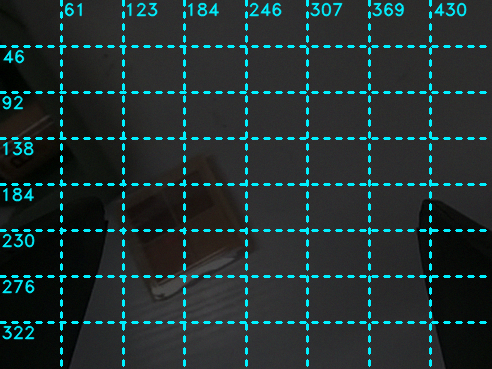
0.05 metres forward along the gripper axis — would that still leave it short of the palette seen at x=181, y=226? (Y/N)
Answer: Y
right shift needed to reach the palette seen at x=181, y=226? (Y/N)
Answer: N
